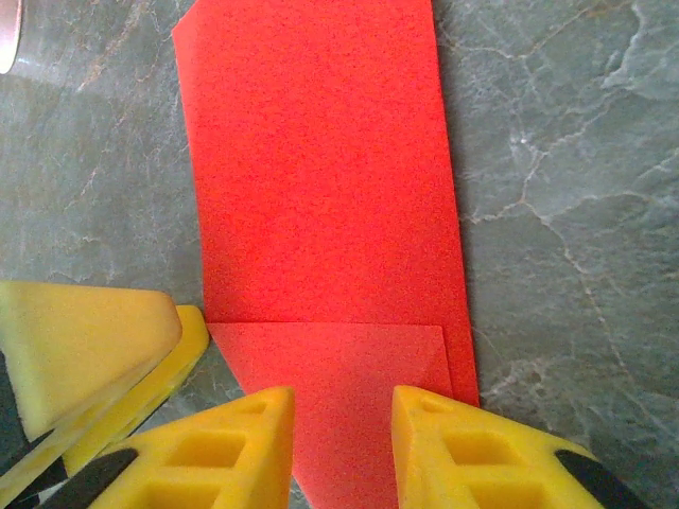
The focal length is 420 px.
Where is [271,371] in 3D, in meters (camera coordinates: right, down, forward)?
(-0.021, 0.035, 0.121)

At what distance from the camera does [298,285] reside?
0.371ft

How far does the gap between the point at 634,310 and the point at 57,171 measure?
0.937 feet

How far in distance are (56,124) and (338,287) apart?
0.234 meters

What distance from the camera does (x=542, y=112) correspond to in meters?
0.075

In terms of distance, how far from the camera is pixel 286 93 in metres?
0.112

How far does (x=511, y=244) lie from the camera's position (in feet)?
0.258

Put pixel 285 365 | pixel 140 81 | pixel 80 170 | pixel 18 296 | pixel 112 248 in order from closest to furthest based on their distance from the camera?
pixel 18 296 < pixel 285 365 < pixel 140 81 < pixel 112 248 < pixel 80 170

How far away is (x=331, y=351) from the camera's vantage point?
0.106 meters

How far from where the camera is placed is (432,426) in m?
0.071

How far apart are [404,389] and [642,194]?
0.182ft

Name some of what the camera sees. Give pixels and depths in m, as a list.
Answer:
- paper plane (318, 180): 0.107 m

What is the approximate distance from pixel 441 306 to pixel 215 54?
107 millimetres

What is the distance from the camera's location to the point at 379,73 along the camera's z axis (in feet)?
0.307

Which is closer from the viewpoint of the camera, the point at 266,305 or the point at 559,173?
the point at 559,173

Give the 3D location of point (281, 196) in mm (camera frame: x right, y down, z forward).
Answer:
(-17, -15, 116)

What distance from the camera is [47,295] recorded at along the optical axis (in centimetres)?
9.4

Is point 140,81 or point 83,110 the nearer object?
point 140,81
